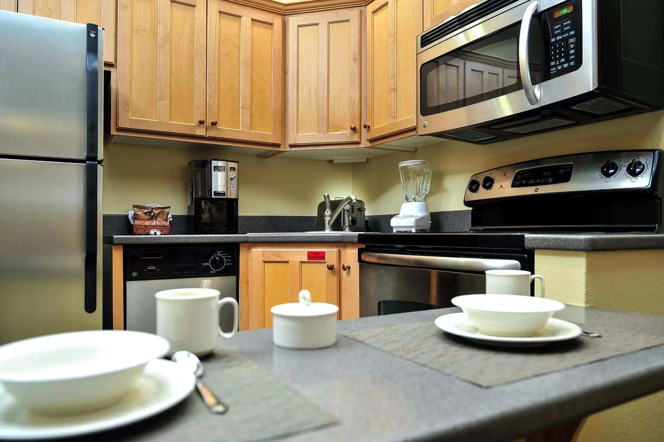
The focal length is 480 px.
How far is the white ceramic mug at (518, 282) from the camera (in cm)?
82.4
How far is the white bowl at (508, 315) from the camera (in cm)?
60.9
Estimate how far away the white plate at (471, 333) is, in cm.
63.5
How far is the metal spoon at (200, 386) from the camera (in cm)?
46.7
